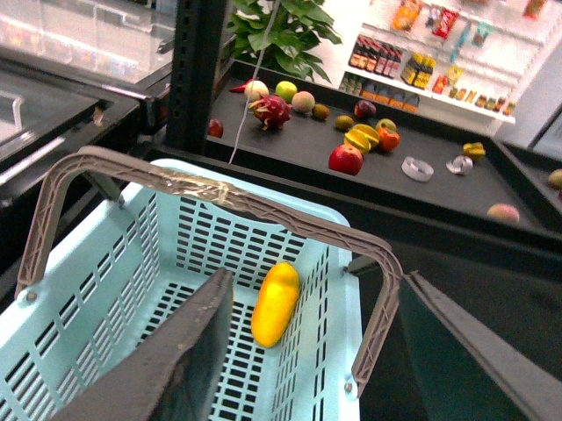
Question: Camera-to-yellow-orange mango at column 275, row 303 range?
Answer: Approximately 49.0 centimeters.

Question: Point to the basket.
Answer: column 343, row 262

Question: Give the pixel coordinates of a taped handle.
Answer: column 211, row 189

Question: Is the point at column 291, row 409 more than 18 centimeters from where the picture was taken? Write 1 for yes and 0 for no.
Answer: 1

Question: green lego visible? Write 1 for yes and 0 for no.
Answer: 0

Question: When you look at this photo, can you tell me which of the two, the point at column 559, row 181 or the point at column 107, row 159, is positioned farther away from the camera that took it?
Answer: The point at column 559, row 181, it's more distant.

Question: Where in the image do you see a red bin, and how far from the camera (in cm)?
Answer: I can't answer that: there isn't a red bin in the photo.

